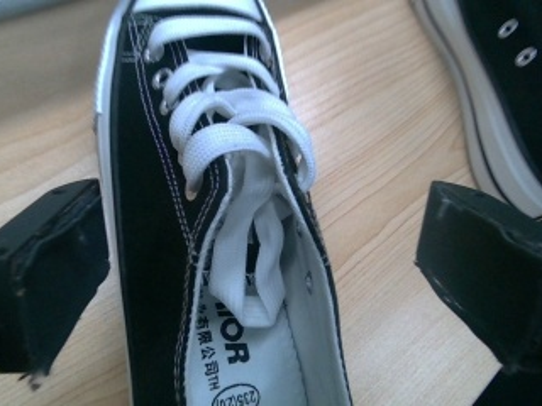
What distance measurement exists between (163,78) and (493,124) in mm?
197

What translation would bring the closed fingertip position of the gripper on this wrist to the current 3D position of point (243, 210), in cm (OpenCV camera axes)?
(-0.9, -0.5, 0.5)

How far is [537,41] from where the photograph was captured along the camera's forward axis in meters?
0.211

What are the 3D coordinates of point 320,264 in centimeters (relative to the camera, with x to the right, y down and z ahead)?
(1.6, 2.0, 12.0)

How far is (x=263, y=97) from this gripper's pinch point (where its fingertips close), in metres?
0.042

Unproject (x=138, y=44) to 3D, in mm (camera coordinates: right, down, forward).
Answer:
(-54, -64, 145)

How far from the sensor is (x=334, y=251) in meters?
0.190

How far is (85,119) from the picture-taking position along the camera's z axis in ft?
0.574

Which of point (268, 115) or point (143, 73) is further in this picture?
point (143, 73)

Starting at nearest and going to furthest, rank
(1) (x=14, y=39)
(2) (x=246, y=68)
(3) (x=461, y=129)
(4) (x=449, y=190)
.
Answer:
(4) (x=449, y=190) → (2) (x=246, y=68) → (1) (x=14, y=39) → (3) (x=461, y=129)

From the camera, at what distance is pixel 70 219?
7.4cm

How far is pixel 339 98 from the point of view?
0.227m

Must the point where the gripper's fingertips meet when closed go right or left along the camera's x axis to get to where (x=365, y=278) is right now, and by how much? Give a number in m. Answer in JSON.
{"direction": "right", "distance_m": 0.047}

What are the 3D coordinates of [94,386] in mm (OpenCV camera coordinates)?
(-69, 72, 138)

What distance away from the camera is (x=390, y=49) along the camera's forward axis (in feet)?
0.838

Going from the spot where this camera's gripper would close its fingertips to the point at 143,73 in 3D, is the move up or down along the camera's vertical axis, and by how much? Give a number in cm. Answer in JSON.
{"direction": "up", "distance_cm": 5.8}

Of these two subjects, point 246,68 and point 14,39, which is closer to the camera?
point 246,68

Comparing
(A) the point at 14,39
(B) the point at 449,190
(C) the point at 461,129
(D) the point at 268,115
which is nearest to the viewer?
(B) the point at 449,190

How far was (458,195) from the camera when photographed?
0.086m

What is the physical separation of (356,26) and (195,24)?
0.483ft

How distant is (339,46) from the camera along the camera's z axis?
0.243 metres

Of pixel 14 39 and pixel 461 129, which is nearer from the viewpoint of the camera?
pixel 14 39

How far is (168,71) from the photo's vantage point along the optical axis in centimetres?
14.0

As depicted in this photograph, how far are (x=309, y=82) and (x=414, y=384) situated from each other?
0.563 ft

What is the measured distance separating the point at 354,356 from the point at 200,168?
12.4cm

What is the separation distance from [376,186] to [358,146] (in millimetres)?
26

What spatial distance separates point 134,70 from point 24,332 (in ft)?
0.362
